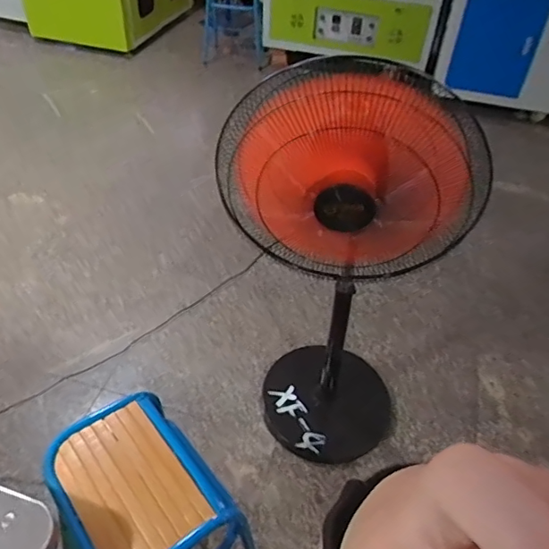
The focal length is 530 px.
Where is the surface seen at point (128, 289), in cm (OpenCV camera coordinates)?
(-57.6, 5.8, 207.7)

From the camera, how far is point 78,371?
67.92 inches

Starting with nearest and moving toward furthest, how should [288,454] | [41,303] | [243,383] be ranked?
1. [288,454]
2. [243,383]
3. [41,303]

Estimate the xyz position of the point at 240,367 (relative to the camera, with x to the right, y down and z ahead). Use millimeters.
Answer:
(-121, 329, 1859)

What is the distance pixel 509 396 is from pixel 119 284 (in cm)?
147.4

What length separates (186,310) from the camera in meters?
2.058

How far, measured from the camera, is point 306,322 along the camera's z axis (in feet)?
6.570

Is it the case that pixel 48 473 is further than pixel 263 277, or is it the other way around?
pixel 263 277

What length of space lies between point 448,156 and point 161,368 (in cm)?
127.2

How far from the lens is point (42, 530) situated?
29.71 inches

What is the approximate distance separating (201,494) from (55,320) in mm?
1309

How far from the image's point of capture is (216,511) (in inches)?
35.14

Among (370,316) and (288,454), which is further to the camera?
(370,316)

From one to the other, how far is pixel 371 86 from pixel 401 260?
13.13 inches

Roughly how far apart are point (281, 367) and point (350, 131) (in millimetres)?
1058

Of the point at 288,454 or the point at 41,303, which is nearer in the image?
the point at 288,454

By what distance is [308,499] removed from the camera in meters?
1.443

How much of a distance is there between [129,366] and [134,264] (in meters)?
0.530

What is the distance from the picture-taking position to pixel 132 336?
195.8 centimetres

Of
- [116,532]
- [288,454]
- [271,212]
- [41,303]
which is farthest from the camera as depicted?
[41,303]

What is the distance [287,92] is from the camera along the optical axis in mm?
889

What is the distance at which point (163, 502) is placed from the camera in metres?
0.906

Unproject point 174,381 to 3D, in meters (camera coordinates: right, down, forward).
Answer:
(-0.334, 0.358, 1.768)
